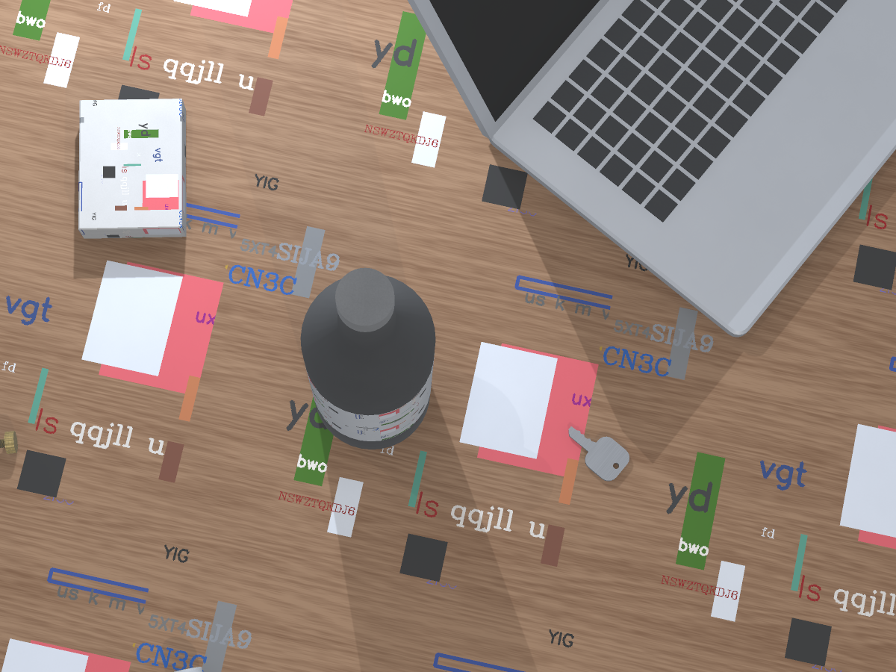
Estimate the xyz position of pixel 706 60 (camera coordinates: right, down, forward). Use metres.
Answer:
(0.174, -0.185, 1.337)

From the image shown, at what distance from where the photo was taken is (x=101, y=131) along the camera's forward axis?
130.3 cm

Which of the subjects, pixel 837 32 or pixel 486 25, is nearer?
pixel 486 25

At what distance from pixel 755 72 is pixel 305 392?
0.370 meters

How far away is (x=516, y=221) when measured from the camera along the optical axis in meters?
1.326

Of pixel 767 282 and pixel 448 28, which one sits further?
pixel 767 282

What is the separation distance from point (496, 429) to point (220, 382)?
0.601 ft

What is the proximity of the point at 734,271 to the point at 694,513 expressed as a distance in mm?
161

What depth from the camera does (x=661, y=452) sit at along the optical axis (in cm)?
129.9

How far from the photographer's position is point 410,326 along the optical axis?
108.7 centimetres

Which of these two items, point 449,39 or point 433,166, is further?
point 433,166

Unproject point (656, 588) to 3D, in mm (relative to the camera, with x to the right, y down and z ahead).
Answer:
(134, 163, 1283)

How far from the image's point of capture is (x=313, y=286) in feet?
4.312

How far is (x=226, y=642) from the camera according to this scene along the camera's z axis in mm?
1269

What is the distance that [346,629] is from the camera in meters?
1.273

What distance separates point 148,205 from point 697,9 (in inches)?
15.38

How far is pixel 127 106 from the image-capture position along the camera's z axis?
1307 millimetres

